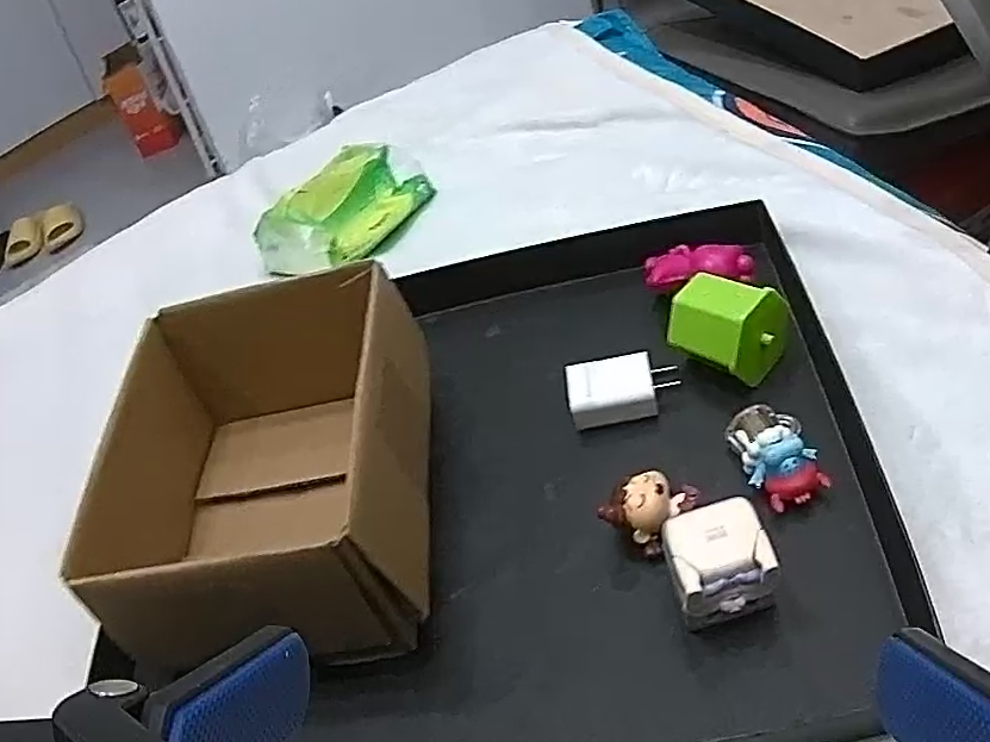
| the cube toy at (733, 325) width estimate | 4.5 cm |
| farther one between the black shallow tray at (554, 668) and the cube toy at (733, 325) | the cube toy |
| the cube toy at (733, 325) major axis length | 6.6 cm |
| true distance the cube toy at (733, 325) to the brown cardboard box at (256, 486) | 27.7 cm |
